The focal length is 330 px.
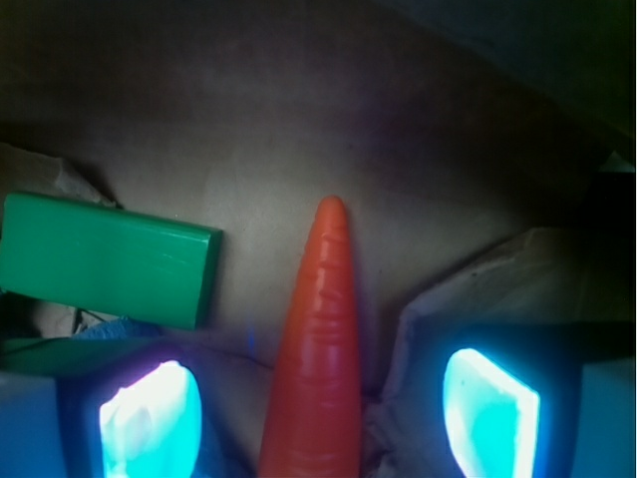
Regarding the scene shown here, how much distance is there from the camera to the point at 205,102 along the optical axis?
0.104 metres

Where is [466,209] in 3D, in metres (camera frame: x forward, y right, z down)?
(0.104, 0.046, -0.009)

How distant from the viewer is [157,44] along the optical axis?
4.05 inches

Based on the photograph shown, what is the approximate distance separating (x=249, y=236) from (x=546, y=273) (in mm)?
93

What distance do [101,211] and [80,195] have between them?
0.013 metres

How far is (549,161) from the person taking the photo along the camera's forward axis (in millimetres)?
103

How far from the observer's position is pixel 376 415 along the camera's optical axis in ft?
0.325

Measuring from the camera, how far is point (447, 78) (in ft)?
0.340

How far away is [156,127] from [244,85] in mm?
32

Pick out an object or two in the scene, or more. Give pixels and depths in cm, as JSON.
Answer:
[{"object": "carrot", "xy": [315, 367], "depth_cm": 8.5}, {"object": "green block", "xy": [104, 258], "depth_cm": 9.4}]

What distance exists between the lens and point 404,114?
10.4cm

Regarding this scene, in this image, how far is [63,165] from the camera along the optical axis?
0.099 meters

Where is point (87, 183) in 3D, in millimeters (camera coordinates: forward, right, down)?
(101, -75, -18)

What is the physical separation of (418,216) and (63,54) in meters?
0.133

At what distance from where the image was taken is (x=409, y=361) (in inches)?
3.90
